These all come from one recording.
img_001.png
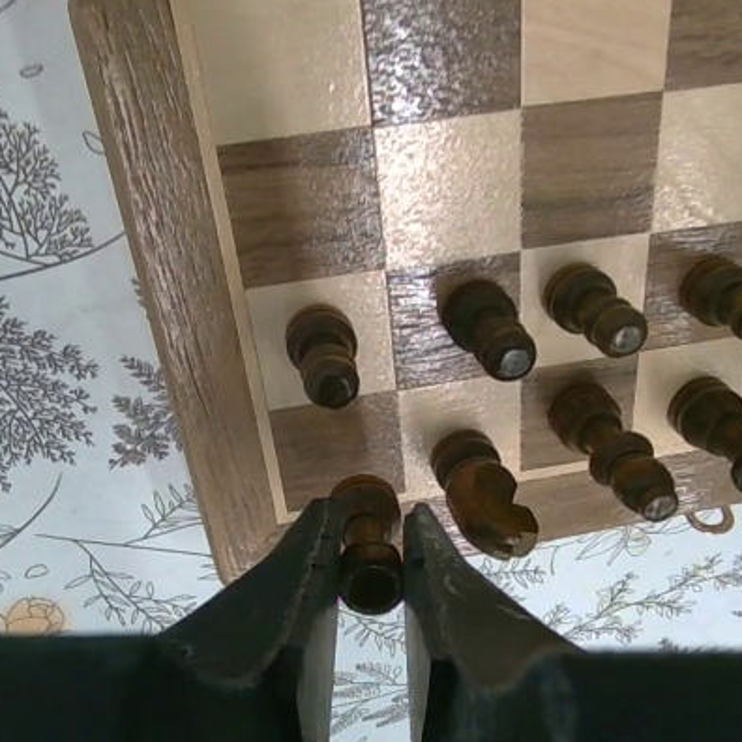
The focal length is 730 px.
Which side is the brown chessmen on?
right

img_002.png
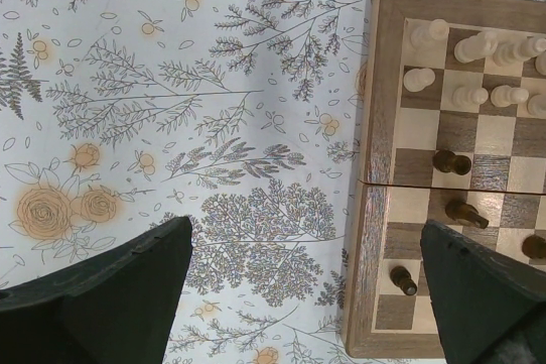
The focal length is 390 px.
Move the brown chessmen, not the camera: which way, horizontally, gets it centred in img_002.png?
left

